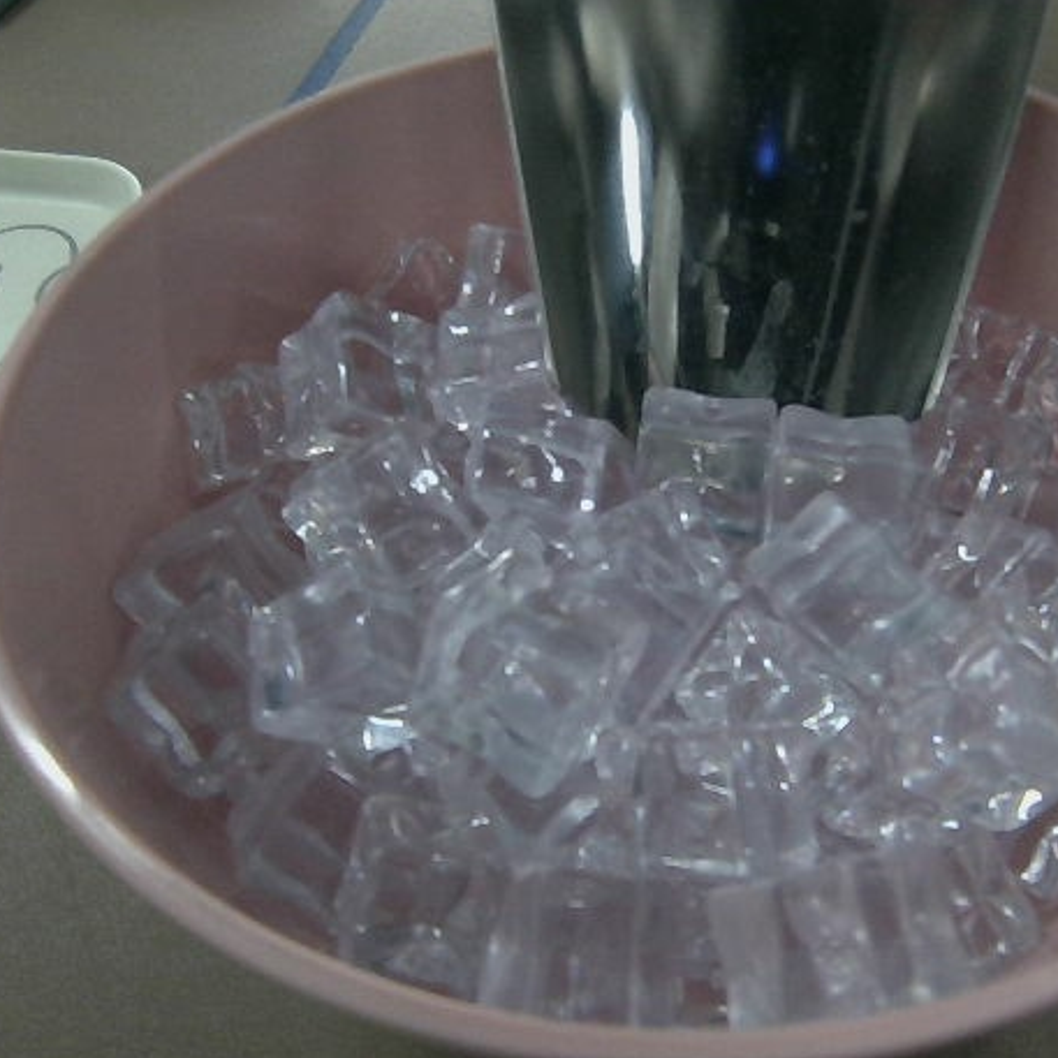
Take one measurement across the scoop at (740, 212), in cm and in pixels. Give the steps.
Physical span ≈ 7.5 cm
Endpoints: (526, 212), (989, 212)
Apparent span = 989 − 526 = 463 px
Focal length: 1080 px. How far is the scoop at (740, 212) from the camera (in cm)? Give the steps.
Distance from the camera = focal length × physical span / apparent span = 1080 × 7.5 / 463 = 17.5 cm
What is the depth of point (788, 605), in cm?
17.1
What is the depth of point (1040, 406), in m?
0.209
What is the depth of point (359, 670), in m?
0.157
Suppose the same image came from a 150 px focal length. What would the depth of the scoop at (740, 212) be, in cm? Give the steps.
Distance from the camera = focal length × physical span / apparent span = 150 × 7.5 / 463 = 2.4 cm
